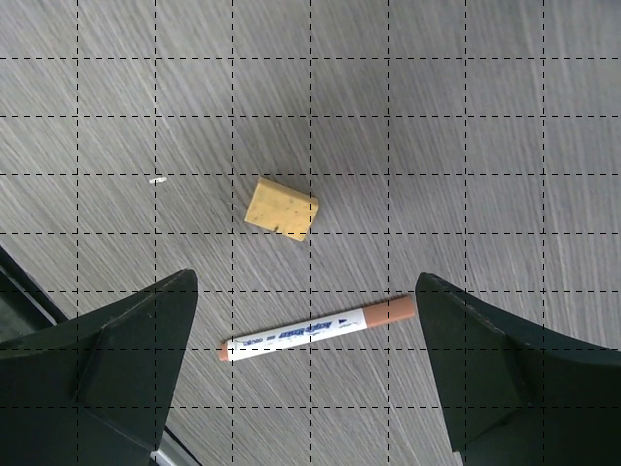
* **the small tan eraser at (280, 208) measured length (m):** 0.03
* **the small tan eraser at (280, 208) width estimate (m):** 0.02
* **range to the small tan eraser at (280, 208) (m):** 0.19
